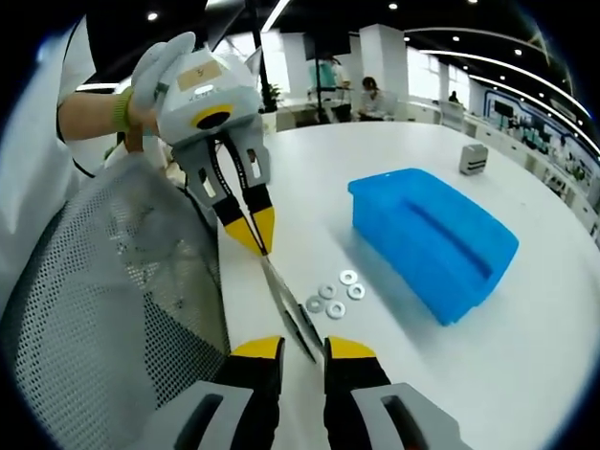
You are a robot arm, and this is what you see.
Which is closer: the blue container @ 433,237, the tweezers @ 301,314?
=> The tweezers is nearer.
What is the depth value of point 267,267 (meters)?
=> That's 0.195 meters.
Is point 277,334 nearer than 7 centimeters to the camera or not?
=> no
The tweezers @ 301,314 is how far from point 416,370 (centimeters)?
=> Approximately 10.3 centimeters.
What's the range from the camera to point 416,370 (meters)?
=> Around 0.099 meters.
